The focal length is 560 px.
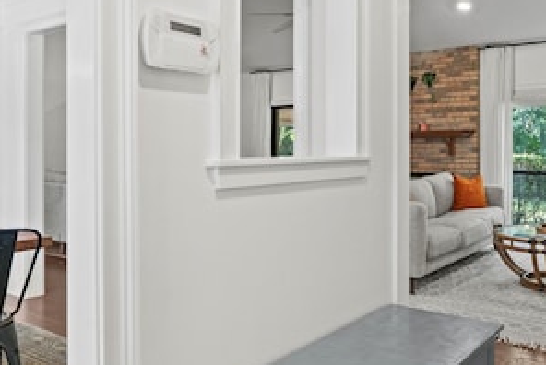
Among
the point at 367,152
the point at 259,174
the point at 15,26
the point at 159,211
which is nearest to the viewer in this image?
the point at 159,211

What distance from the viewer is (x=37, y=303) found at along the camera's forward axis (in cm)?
454

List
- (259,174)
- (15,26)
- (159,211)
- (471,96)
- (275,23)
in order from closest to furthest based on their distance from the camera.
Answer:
(159,211) < (259,174) < (15,26) < (275,23) < (471,96)

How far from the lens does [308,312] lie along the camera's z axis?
1966 millimetres

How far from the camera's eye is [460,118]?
7.10 m

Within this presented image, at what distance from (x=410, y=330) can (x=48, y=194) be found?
602 cm

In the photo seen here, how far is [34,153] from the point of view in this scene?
4.75 m

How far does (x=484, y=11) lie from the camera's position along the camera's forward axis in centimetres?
527

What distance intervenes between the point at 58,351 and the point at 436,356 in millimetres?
2441

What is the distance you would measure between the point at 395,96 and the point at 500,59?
5008 millimetres

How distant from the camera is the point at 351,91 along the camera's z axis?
7.14ft

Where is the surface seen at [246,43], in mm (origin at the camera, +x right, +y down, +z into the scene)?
(-291, -1689, 6817)

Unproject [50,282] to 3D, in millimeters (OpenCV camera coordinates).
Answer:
(-1859, 851, 5146)

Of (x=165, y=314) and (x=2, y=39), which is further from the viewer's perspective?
(x=2, y=39)

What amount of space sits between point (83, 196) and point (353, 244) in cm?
111

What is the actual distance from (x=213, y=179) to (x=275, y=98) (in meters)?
7.29

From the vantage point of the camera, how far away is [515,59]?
6583mm

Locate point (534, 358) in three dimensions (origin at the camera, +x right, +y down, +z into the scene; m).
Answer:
(1.44, 0.97, 2.95)

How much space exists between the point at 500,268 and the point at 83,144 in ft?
14.7

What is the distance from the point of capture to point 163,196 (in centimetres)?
148

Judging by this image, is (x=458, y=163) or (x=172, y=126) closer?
(x=172, y=126)

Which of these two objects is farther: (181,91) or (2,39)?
(2,39)

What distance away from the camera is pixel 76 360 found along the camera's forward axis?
1430mm
